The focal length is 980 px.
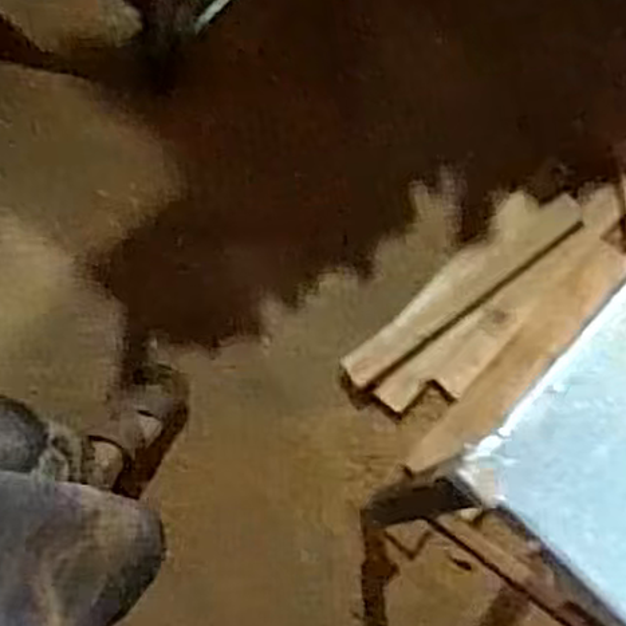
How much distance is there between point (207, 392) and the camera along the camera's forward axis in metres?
1.503

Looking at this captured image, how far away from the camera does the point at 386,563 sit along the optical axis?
4.822ft

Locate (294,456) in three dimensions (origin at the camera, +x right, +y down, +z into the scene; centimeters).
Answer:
(-2.9, 21.5, 147.7)

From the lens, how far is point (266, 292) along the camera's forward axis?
1534mm

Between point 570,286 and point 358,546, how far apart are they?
518 millimetres

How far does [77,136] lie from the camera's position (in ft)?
5.172

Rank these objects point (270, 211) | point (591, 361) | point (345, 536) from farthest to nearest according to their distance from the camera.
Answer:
point (270, 211) > point (345, 536) > point (591, 361)

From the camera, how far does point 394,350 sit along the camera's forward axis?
1.510m

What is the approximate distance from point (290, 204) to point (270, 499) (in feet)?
1.531

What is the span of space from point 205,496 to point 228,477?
45 millimetres

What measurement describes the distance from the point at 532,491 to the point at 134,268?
877 mm

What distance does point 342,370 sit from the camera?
1.500m

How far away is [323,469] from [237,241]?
38.2 centimetres

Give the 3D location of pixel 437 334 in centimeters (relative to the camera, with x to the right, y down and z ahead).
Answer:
(18.7, 3.3, 152.1)

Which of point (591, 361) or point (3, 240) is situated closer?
point (591, 361)

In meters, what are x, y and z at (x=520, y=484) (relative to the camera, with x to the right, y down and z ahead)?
(0.173, 0.144, 0.844)

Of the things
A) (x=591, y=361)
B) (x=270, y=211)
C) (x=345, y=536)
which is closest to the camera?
(x=591, y=361)

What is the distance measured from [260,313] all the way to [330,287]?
0.115 meters

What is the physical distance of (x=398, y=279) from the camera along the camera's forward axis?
1.544 meters

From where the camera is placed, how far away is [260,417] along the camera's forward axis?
1492 mm

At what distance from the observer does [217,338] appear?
1.519 m

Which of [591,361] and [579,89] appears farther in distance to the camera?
[579,89]
